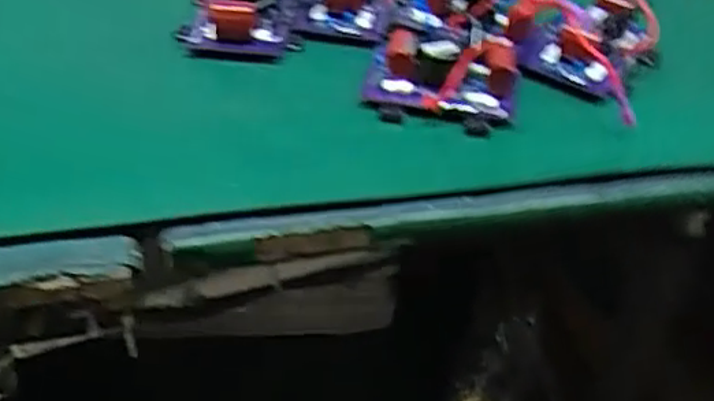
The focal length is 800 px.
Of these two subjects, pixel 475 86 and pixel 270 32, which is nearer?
pixel 475 86

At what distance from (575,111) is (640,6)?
10.6cm

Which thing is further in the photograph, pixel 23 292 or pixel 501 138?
pixel 501 138

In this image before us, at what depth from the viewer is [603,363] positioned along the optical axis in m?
0.90

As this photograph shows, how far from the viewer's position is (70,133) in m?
0.80

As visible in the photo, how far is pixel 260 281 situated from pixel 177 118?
0.846 ft

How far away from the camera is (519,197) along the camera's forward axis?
0.44 m

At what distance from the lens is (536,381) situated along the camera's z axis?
100.8 cm

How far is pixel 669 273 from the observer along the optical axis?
31.69 inches

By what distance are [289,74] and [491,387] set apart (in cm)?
64.9

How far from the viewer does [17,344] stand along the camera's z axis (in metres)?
0.48

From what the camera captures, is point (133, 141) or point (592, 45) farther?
point (133, 141)

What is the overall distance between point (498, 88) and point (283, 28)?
166 mm

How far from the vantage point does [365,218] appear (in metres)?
0.43

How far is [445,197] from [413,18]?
0.18 metres

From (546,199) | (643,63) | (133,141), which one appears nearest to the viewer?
(546,199)

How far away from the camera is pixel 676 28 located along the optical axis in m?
0.55

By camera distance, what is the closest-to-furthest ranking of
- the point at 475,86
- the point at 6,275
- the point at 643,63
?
1. the point at 6,275
2. the point at 475,86
3. the point at 643,63

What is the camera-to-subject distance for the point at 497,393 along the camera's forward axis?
3.438 ft

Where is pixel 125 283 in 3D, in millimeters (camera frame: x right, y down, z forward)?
(-115, 42, 408)

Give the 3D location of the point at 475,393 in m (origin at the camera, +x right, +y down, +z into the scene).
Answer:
(0.158, 0.257, 1.056)

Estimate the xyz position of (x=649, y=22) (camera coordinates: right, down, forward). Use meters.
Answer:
(0.207, -0.126, 0.550)

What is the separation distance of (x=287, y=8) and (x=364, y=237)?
22.2 cm
